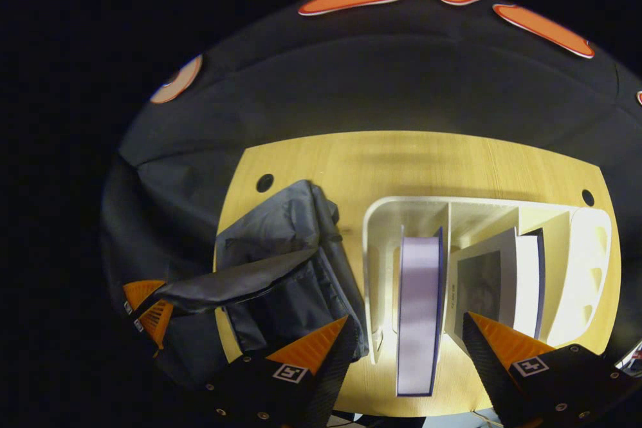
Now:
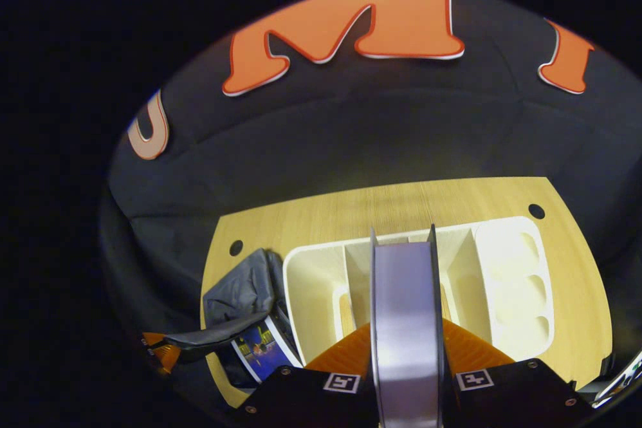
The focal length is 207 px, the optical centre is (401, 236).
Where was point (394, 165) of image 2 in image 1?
[473, 116]
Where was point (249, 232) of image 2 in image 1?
[283, 165]
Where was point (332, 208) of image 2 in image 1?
[390, 147]
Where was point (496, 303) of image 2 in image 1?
[563, 286]
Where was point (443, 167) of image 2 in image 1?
[519, 130]
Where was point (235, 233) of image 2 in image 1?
[265, 167]
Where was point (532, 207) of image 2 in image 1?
[584, 192]
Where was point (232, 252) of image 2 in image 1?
[260, 188]
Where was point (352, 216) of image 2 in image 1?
[412, 159]
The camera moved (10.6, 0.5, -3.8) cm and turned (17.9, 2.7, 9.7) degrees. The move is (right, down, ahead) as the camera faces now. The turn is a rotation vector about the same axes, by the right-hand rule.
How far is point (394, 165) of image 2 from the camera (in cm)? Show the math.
Same point in image 1: (473, 116)
Lens distortion: too large to triangulate
Depth by eye ≈ 45.1 cm
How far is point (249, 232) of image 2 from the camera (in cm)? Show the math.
Same point in image 1: (283, 165)
Lens distortion: too large to triangulate
Depth by eye ≈ 48.4 cm
